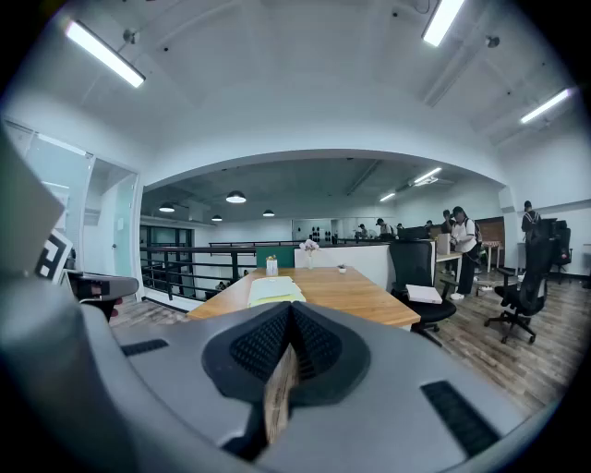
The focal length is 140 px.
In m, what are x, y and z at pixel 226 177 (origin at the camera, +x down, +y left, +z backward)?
(-1.953, 2.354, -4.424)

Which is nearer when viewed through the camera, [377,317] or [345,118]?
[377,317]

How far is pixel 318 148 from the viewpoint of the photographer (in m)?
1.523

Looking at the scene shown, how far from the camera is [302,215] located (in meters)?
5.990

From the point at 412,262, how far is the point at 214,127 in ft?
10.363

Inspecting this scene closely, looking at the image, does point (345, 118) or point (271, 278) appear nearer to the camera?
point (271, 278)

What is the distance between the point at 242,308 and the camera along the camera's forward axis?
1.941ft

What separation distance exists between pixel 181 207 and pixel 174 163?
3.754 m

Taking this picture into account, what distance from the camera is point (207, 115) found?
1.636m

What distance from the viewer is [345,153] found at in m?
1.583

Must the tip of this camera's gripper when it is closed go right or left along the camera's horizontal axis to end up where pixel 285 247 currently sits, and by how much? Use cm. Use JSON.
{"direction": "left", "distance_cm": 8.1}

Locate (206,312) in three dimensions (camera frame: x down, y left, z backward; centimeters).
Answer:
(36.2, 39.8, -52.3)

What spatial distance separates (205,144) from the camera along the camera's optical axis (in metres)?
1.664

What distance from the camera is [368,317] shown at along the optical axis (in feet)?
1.548

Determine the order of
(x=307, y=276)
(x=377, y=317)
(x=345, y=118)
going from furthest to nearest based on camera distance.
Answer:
(x=345, y=118) → (x=307, y=276) → (x=377, y=317)

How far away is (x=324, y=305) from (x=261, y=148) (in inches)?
71.47

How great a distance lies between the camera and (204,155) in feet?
5.473

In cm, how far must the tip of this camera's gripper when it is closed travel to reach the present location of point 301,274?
110.8

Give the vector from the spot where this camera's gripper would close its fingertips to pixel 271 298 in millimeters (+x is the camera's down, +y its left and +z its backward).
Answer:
(220, 84, -439)

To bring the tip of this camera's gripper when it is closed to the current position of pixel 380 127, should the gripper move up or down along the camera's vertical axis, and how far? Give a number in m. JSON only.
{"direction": "up", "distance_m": 1.523}

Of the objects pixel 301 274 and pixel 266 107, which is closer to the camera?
pixel 301 274

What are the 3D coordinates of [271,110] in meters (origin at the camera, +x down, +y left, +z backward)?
(-1.730, 0.320, -1.566)

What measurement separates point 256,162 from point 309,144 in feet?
2.456

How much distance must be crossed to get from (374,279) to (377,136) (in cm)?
181.0

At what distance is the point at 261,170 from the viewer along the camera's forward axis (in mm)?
4284

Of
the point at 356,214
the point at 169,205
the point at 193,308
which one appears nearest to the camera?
the point at 193,308

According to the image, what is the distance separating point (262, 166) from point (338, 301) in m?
4.384
